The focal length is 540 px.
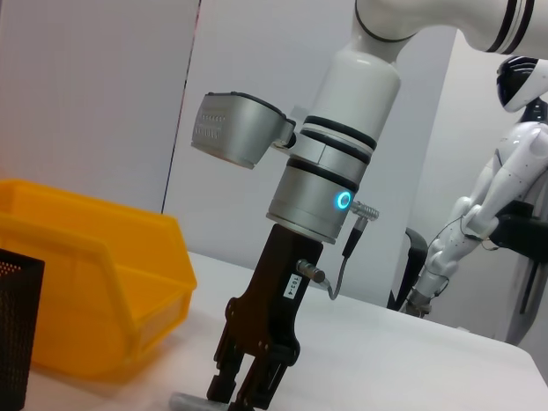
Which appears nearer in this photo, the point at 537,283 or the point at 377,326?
the point at 377,326

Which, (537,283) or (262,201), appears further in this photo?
(537,283)

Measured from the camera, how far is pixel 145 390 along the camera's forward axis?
1.448 feet

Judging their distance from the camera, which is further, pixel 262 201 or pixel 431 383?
pixel 262 201

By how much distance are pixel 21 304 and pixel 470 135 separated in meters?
2.411

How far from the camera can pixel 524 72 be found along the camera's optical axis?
1939 millimetres

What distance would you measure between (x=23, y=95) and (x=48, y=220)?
11.74 inches

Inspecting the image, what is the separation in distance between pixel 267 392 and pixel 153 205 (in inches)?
22.21

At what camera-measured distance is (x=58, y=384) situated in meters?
0.423

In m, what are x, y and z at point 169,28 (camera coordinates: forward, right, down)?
(0.817, -0.158, -0.268)

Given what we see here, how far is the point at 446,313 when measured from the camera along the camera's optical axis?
259.0 cm

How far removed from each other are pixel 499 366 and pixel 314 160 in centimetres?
44.4

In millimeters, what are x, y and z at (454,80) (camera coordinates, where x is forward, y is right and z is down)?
(2457, 813, -566)

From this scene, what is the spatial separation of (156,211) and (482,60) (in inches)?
78.86

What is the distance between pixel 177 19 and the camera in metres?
0.830

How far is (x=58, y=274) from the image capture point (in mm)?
419

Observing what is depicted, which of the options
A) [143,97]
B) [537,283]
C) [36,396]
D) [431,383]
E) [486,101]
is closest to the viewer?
[36,396]

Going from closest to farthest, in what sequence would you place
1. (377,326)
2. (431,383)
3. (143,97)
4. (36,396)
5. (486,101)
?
(36,396) < (431,383) < (377,326) < (143,97) < (486,101)

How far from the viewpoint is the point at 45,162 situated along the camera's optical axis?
0.814m

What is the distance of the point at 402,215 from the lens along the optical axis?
86.1cm

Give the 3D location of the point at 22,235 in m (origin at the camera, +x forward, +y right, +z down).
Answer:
(0.418, -0.195, 0.023)

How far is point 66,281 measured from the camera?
16.47 inches

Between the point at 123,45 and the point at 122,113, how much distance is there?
0.325ft
